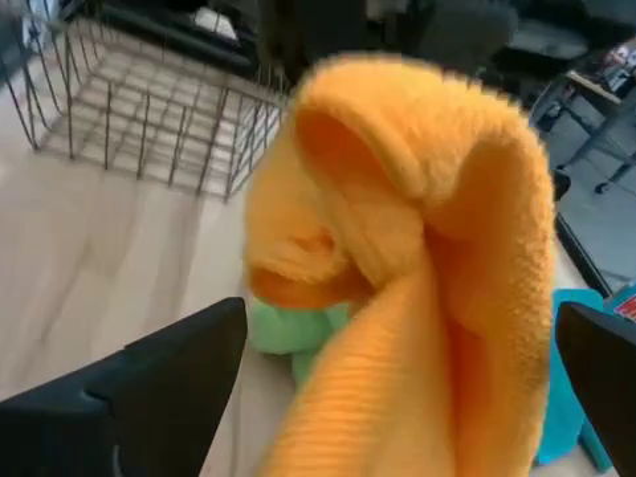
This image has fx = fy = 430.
Query: Give the distance from the end effector fingertips to the orange towel near (402, 204).
Result: 1.5 inches
